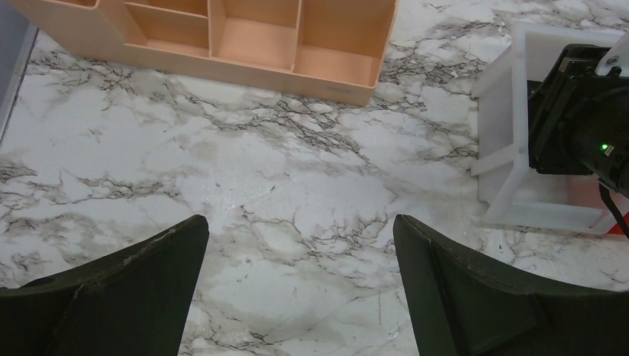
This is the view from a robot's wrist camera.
Compute the distance from the fingertips to the white bin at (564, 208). Roughly is fine. -> 27 cm
